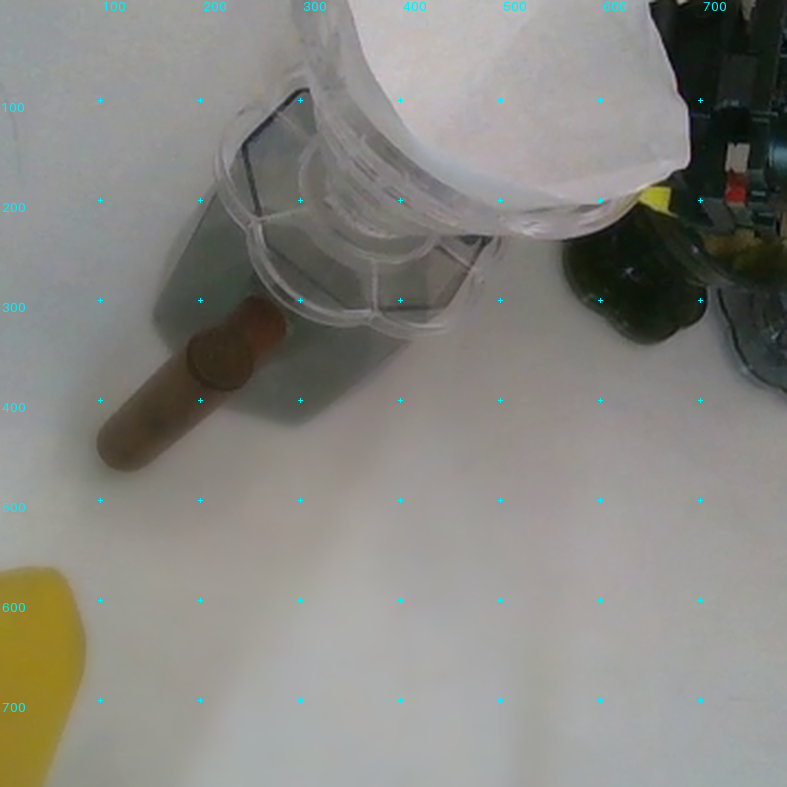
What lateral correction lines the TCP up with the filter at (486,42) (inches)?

The lateral shift required before the jaws line up with the filter at (486,42) is 0.2 inches to the left.

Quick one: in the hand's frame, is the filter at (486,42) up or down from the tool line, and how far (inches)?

Aligning the fingers with the filter at (486,42), as seen in the wrist camera, takes a vertical move of 1.5 inches up.

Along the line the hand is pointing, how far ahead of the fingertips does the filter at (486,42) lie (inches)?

The fingertips would draw level with the filter at (486,42) after a forward move of 5.3 inches.

